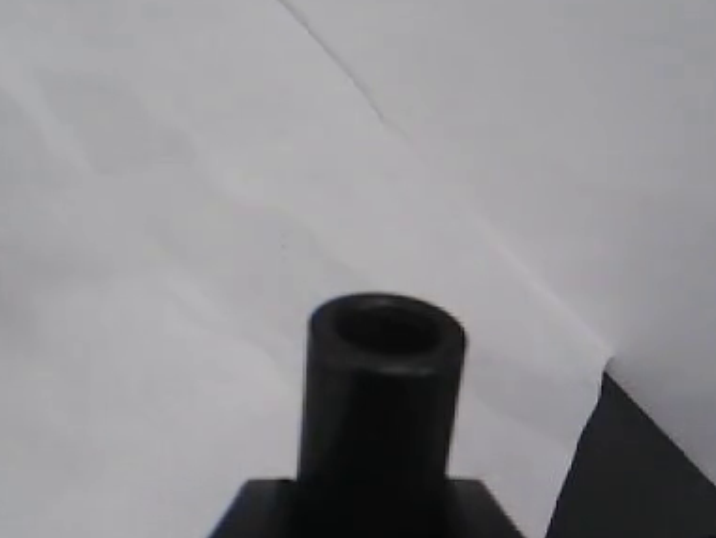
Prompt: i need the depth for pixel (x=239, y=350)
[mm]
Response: about 439 mm

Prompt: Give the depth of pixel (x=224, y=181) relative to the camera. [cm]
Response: about 54.2 cm

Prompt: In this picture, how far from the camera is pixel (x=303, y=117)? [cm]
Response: about 68.1 cm

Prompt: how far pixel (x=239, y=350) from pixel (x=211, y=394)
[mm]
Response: about 38 mm

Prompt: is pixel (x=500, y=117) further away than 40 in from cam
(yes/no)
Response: no

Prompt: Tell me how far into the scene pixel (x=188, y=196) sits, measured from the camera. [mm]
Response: about 506 mm

